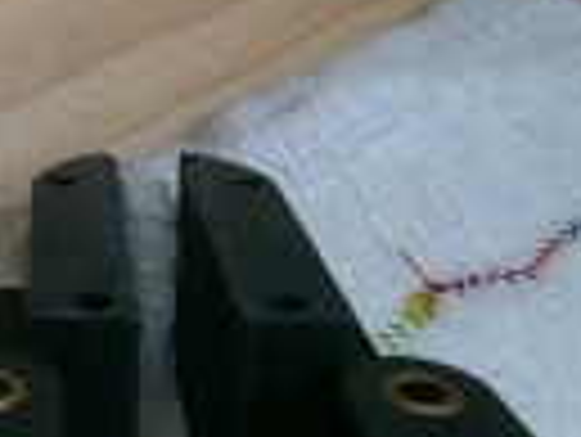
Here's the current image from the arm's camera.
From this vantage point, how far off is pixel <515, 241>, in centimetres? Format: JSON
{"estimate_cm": 13.3}
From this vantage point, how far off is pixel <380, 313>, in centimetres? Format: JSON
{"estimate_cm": 11.3}
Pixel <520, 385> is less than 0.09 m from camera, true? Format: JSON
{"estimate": false}
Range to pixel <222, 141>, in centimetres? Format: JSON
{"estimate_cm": 12.4}
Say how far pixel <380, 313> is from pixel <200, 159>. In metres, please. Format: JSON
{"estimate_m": 0.027}
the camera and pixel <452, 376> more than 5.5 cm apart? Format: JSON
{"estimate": true}
